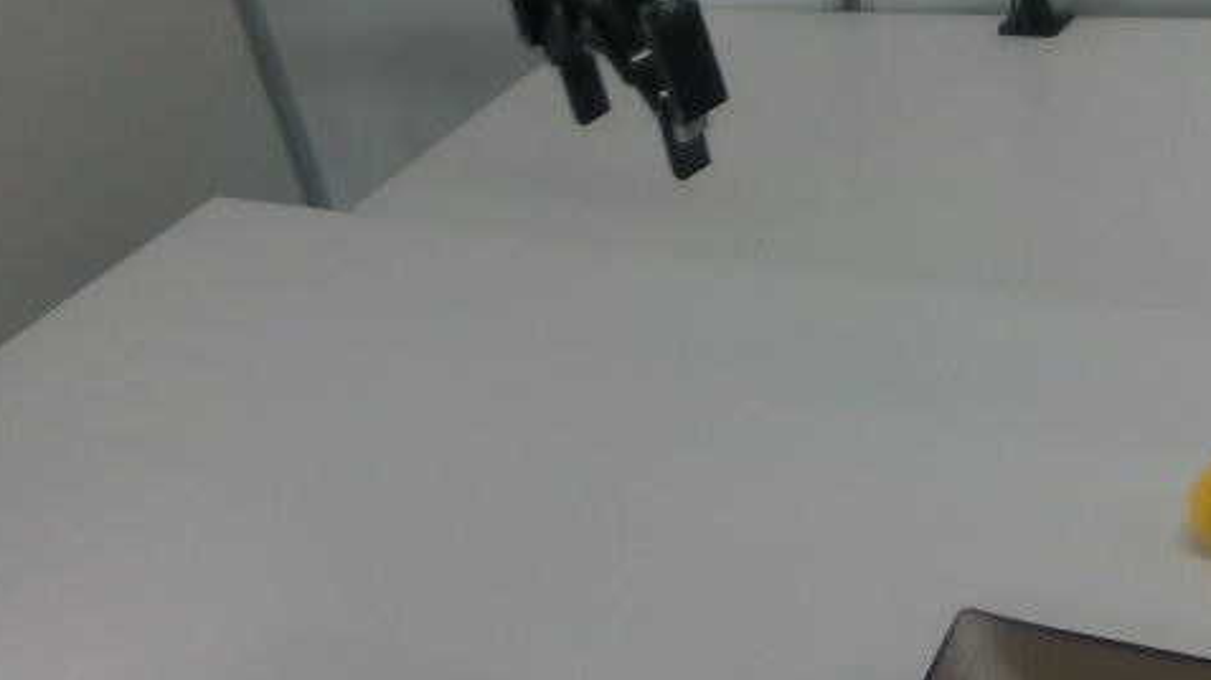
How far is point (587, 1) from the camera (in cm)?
76.4
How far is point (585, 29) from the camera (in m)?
0.764
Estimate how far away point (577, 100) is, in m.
0.851
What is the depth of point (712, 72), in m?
0.749
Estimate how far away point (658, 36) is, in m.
0.725
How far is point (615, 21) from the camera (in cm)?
75.3
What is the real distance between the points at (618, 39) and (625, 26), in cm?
1.4
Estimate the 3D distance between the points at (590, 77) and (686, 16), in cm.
13.2
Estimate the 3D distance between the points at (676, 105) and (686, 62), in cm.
2.3
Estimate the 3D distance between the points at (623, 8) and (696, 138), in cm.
7.8
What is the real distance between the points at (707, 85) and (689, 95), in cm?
1.0
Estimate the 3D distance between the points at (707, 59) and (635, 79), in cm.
3.9
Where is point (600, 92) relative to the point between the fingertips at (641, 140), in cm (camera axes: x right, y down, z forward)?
-2.4, -3.0, 2.4
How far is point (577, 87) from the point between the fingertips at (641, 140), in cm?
4.9
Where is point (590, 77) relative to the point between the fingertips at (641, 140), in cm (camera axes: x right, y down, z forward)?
-2.9, -3.7, 1.6
